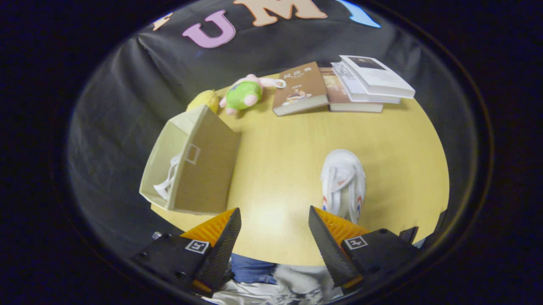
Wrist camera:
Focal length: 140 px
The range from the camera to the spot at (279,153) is 37 centimeters.
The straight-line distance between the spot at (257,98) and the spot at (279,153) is 21 centimeters.
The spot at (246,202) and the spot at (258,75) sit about 80 centimeters from each other.
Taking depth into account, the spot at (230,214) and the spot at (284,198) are 20 centimeters apart.
